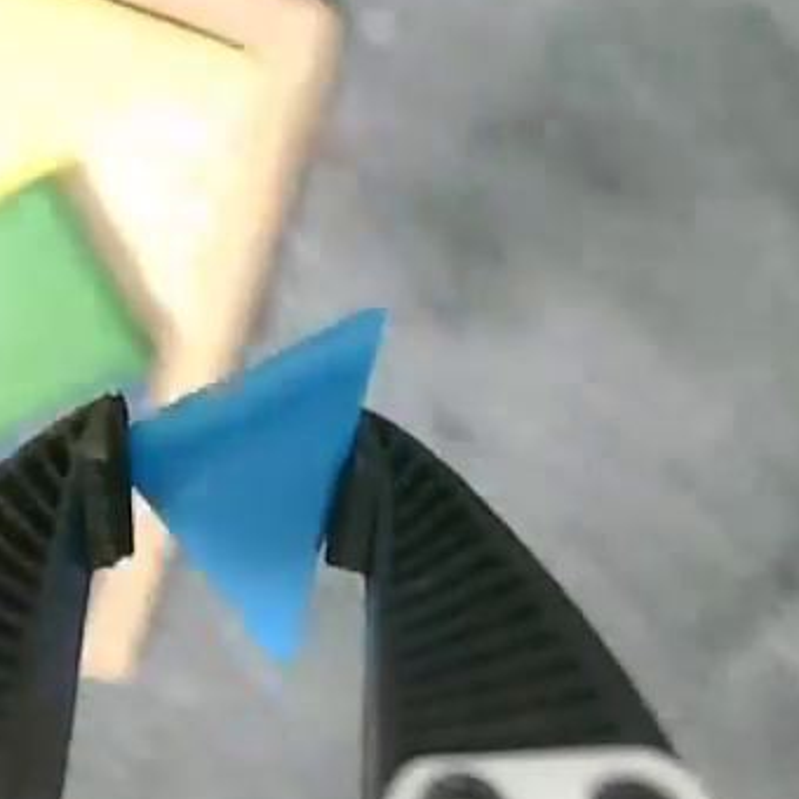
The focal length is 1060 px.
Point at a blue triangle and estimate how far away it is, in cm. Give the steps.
Location: (236, 464)
Edge pixels: (130, 434), (332, 487)
Span in the image = sqrt((332 - 130)^2 + (487 - 434)^2) = 209 px
Physical span: about 2.4 cm
Distance from the camera = focal length * physical span / span in the image = 1060 * 2.4 / 209 = 12.2 cm
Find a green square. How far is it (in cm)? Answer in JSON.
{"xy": [1, 311], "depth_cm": 16.9}
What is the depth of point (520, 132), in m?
0.173
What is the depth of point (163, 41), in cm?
16.1
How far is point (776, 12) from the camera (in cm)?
16.8
